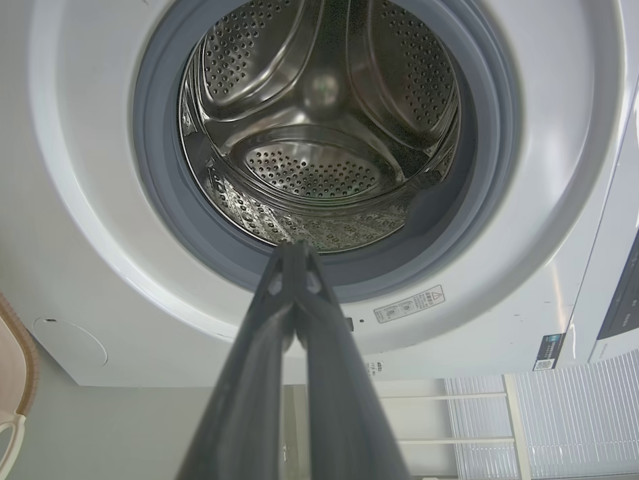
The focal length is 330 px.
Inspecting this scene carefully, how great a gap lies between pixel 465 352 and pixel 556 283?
0.129 meters

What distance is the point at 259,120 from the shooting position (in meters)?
0.665

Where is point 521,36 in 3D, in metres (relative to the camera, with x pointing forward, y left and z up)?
(0.245, -0.148, 0.149)

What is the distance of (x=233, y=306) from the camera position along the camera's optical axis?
16.48 inches

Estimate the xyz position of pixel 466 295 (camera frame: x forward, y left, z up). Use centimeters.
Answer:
(38.3, -16.3, -6.2)

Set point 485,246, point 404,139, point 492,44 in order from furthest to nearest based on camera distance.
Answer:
1. point 404,139
2. point 485,246
3. point 492,44

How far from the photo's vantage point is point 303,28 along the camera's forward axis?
563mm

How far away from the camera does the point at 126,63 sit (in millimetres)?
268

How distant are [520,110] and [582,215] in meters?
0.115

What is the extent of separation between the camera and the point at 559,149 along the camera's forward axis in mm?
288

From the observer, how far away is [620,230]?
0.315 metres

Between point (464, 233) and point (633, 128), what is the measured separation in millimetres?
151

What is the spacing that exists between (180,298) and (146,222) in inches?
4.31

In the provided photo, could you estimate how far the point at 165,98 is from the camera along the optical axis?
0.928 ft

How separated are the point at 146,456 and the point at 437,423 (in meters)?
1.975

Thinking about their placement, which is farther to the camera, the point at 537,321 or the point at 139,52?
the point at 537,321

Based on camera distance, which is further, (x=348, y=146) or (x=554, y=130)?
(x=348, y=146)

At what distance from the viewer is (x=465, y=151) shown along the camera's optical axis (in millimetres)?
306

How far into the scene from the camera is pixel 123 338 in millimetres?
442

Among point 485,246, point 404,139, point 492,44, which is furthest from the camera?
point 404,139

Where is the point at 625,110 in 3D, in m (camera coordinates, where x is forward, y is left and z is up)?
(0.256, -0.233, 0.099)

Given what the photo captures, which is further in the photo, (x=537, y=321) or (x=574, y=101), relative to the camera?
(x=537, y=321)

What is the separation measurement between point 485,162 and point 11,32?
40.2 centimetres
